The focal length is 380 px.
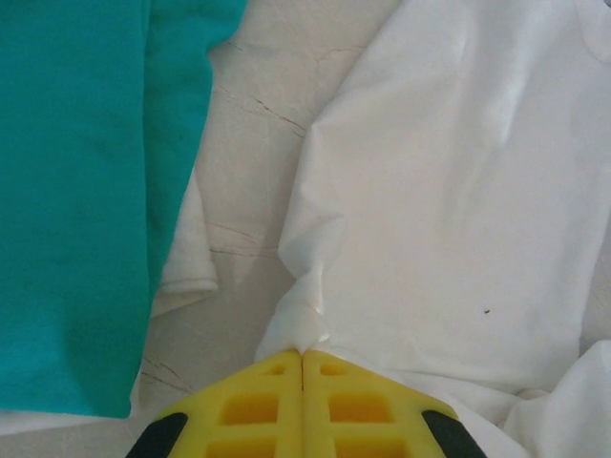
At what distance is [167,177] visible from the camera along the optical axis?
4.98 inches

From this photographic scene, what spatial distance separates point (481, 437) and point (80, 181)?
7.40 inches

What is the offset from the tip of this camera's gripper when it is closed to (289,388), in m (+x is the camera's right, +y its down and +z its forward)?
(-0.003, -0.005, -0.021)

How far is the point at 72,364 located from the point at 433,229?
0.486 feet

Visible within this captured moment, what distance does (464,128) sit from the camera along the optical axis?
17.7 centimetres

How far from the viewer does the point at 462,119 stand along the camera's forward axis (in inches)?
6.97

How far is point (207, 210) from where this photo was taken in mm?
145

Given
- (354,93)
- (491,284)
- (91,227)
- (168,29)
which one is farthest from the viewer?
(491,284)

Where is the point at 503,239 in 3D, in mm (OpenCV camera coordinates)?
(100, 5, 182)

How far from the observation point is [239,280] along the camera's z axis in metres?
0.146

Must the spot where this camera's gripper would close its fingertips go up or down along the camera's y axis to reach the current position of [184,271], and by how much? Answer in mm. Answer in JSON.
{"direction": "up", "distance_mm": 21}

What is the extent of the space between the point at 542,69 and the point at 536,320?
12.9 centimetres

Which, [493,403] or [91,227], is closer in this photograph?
[91,227]

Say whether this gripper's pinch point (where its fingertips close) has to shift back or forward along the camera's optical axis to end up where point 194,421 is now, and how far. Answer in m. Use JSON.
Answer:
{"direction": "back", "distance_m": 0.031}

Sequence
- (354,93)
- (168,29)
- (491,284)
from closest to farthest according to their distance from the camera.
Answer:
(168,29) < (354,93) < (491,284)

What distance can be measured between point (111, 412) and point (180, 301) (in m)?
0.040

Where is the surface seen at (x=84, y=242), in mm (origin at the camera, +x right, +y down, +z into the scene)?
(-61, 4, 105)

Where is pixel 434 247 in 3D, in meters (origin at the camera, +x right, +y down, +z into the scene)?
(0.062, 0.008, 0.172)

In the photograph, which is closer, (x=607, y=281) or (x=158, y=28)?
(x=158, y=28)

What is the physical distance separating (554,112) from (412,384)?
157 millimetres

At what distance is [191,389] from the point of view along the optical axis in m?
0.137

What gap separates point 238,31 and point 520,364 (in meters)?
0.201

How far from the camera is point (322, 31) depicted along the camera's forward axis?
167 millimetres

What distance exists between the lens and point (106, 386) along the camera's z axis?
0.369 ft

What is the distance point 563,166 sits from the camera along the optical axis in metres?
0.194

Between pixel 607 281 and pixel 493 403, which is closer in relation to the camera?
pixel 493 403

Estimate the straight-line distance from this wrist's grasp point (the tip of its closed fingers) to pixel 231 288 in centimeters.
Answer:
6.0
